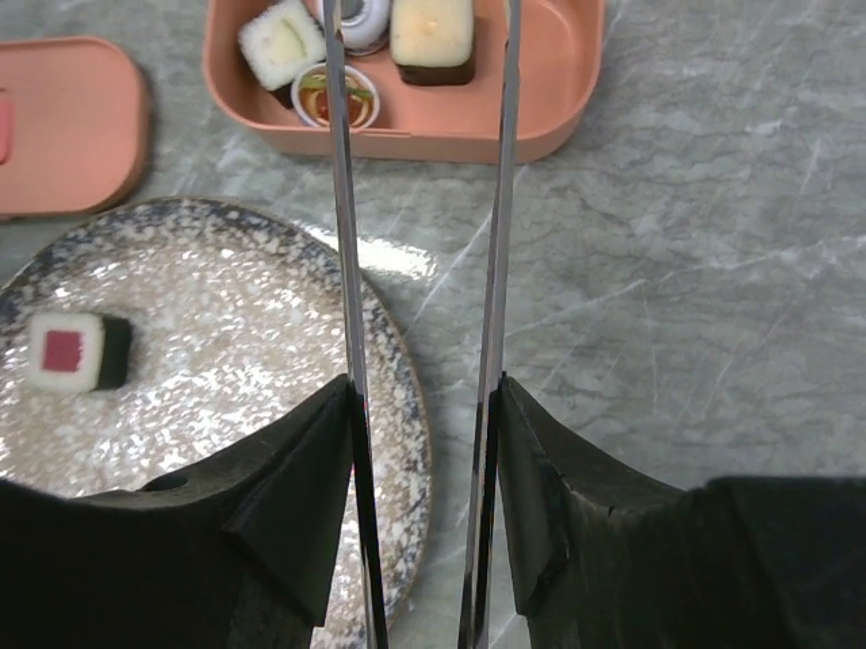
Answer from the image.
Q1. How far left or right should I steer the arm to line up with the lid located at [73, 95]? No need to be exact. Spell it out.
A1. Two hundred eleven millimetres left

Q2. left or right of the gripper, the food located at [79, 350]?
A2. Left

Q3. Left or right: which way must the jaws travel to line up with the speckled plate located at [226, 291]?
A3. Left

